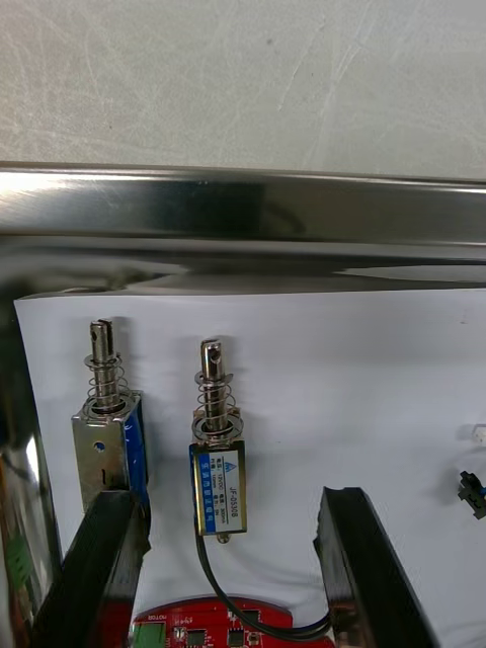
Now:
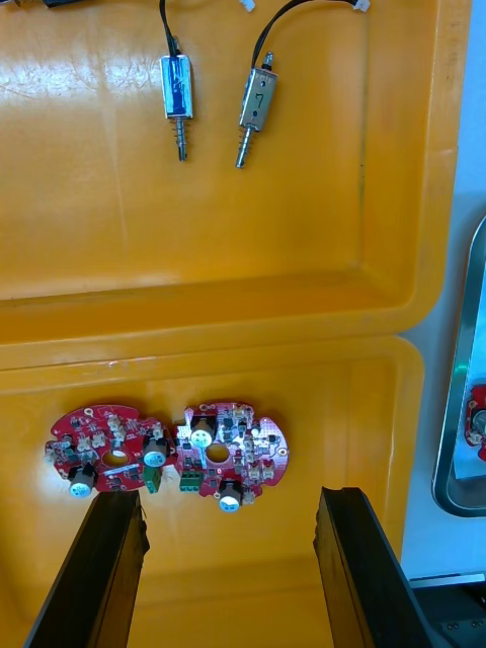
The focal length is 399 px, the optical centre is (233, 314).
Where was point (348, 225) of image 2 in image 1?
out of view
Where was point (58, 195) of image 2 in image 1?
out of view
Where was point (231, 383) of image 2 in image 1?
out of view
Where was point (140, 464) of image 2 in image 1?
out of view
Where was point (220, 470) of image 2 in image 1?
out of view
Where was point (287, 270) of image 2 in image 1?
out of view
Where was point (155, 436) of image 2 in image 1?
out of view
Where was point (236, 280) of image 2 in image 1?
out of view
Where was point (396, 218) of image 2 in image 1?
out of view
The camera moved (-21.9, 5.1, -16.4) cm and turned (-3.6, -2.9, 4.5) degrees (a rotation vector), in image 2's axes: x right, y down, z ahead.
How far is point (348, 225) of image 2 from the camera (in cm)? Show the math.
Match in image 1: out of view, so can't triangulate
Depth by eye ≈ 25.9 cm
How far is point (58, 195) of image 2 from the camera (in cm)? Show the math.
Match in image 1: out of view, so can't triangulate
Depth by eye ≈ 24.2 cm
